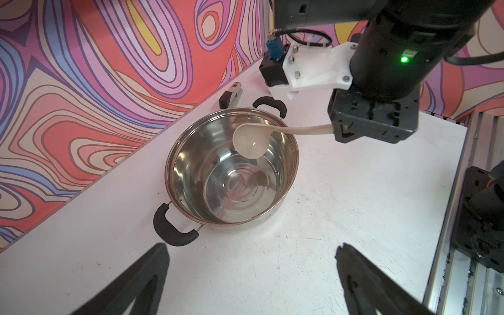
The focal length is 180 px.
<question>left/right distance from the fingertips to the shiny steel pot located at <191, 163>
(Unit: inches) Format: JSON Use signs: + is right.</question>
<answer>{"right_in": -5.5}</answer>
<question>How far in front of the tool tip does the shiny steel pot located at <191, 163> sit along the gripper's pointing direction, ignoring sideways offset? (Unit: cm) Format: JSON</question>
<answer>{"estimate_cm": 28.7}</answer>
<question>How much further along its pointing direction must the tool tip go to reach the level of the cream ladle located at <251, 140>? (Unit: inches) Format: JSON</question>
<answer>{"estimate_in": 11.5}</answer>
